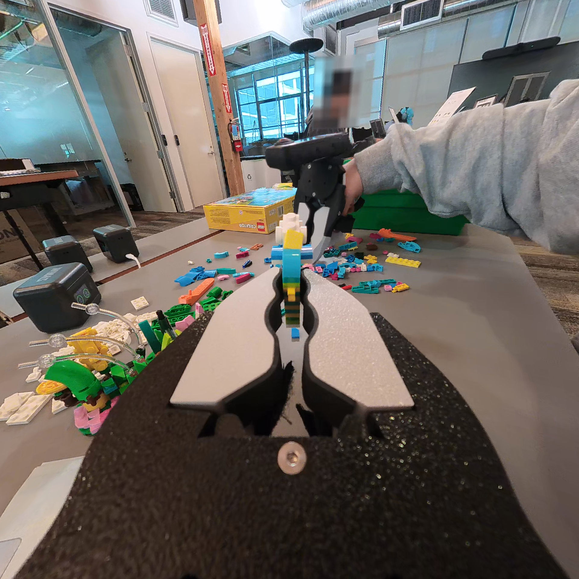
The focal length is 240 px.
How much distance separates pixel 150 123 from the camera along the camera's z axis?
380.2 cm

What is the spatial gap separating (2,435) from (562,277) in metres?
2.44

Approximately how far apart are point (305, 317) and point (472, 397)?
0.538 ft

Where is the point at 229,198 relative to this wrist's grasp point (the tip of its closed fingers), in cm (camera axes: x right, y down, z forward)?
(-16.3, -23.7, 51.6)

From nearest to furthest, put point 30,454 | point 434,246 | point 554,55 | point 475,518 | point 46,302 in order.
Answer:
1. point 475,518
2. point 30,454
3. point 46,302
4. point 434,246
5. point 554,55

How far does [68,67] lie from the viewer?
2.78 m

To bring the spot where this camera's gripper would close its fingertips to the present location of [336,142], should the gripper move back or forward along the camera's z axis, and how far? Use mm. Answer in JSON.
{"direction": "forward", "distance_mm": 177}

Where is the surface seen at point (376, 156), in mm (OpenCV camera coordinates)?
(121, -185, 338)

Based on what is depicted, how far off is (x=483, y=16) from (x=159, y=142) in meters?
6.55

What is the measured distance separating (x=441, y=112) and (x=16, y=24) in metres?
4.26

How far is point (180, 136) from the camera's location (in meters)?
4.16

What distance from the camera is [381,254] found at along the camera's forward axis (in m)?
0.41

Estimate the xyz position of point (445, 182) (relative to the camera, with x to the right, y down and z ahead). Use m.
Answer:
(0.207, -0.141, 0.321)

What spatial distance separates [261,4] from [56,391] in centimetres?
553.5

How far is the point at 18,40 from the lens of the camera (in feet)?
8.20

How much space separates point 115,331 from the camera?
0.908 feet

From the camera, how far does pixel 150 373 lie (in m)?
0.07

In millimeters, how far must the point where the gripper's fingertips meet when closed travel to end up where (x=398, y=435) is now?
100

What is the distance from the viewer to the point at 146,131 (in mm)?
3863

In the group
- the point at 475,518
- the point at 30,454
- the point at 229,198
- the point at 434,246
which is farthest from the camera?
the point at 229,198

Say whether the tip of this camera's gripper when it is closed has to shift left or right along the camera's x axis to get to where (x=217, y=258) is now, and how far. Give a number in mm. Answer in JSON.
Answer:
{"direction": "left", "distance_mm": 136}

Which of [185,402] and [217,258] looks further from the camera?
[217,258]

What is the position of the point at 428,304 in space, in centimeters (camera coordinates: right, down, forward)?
(16.1, 1.7, 28.3)

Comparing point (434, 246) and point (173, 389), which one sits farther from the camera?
point (434, 246)

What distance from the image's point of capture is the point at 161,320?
0.652 ft

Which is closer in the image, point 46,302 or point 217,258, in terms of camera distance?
point 46,302

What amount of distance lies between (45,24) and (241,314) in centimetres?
459.2
